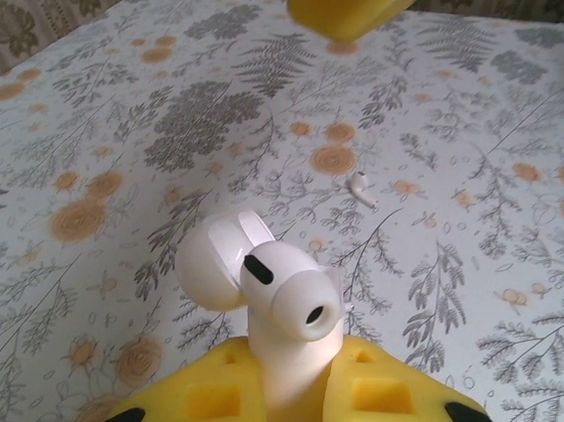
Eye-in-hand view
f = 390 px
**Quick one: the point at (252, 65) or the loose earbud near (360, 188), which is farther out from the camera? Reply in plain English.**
The point at (252, 65) is the farther one.

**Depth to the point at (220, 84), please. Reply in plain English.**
I'd estimate 44.6 centimeters.

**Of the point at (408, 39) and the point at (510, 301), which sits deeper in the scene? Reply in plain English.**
The point at (408, 39) is more distant.

